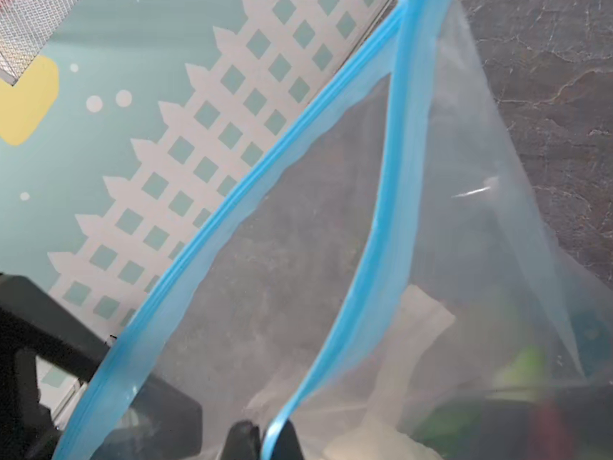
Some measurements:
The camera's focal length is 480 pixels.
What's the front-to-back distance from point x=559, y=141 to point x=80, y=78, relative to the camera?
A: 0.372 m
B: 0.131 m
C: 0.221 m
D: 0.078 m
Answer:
B
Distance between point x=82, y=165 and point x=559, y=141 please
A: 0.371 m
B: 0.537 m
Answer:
B
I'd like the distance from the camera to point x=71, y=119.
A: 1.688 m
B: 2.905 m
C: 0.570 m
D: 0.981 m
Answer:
C
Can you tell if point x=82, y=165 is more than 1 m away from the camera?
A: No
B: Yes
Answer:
A
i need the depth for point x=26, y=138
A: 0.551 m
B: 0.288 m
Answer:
A
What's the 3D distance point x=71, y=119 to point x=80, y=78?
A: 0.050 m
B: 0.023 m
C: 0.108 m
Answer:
A
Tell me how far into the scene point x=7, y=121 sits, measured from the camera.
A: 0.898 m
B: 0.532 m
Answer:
B
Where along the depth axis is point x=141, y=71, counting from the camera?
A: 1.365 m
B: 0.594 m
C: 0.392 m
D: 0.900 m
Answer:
B
